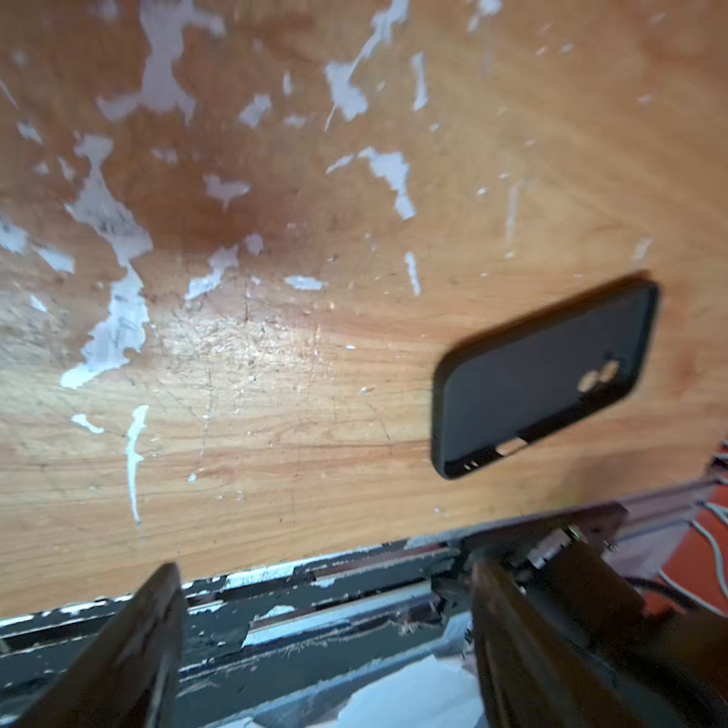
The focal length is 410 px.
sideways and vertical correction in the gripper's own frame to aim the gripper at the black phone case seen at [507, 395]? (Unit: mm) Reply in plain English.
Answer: It's 102 mm to the right and 30 mm down.
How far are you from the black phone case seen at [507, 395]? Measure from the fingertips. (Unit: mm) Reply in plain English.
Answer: Around 162 mm to the black phone case.
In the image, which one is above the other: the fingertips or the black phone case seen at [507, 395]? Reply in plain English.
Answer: In the image, the black phone case seen at [507, 395] is above the fingertips.
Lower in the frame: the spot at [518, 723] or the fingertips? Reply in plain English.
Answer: The spot at [518, 723] is lower in the frame.
